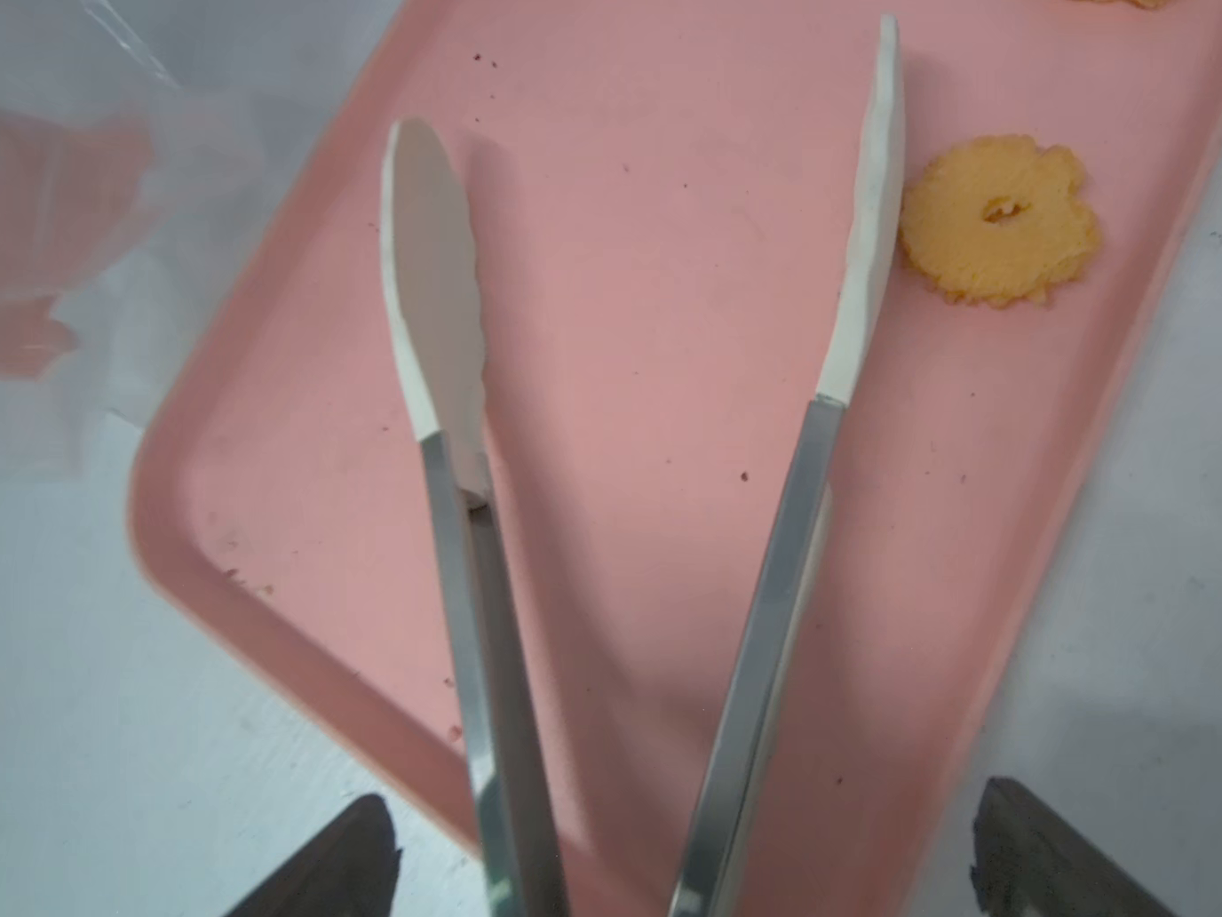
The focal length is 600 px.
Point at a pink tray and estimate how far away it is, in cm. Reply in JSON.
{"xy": [641, 100], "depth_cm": 17.6}
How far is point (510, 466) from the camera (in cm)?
15.6
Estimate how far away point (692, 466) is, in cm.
14.5
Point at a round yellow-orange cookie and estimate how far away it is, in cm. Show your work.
Pixel: (996, 223)
Endpoints: (992, 136), (1006, 304)
Size in the image = √((1006 − 992)² + (304 − 136)²) = 169 px
Actual size ≈ 4.2 cm
Depth = focal length × actual size ÷ size in the image = 600 × 4.2 ÷ 169 = 14.9 cm
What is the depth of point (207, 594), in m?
0.16
